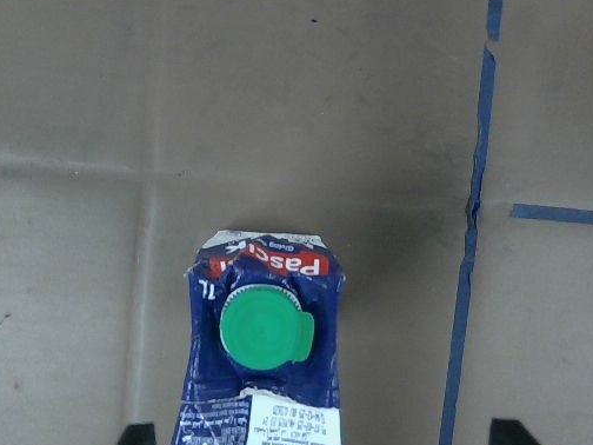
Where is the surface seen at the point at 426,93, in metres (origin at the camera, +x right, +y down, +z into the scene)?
(0.093, -0.092, 0.399)

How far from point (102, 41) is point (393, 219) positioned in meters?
0.24

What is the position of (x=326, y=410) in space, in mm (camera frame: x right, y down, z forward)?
(11, 71, 206)

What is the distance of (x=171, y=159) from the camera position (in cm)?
39.0

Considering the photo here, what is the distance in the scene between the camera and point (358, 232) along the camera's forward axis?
400 millimetres

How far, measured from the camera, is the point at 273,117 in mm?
393

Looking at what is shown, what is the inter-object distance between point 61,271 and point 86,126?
10.6 cm

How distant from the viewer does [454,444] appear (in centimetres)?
41.3

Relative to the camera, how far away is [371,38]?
15.53 inches

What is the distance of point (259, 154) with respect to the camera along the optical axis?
39.4 centimetres

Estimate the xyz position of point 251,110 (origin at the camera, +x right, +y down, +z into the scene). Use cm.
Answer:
(-3.2, -8.0, 39.2)

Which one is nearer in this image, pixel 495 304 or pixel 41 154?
pixel 41 154

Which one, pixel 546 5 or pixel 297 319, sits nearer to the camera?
pixel 297 319

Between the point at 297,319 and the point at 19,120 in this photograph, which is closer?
the point at 297,319

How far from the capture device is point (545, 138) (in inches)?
15.97

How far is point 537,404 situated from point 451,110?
0.756ft

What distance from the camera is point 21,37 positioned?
1.244ft

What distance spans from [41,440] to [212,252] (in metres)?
0.25

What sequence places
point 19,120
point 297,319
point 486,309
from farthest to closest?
point 486,309
point 19,120
point 297,319

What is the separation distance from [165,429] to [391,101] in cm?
29.2

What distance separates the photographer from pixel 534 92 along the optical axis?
1.323 feet

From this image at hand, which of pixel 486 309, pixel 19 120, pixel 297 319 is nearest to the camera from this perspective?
pixel 297 319

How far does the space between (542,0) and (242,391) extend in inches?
13.91
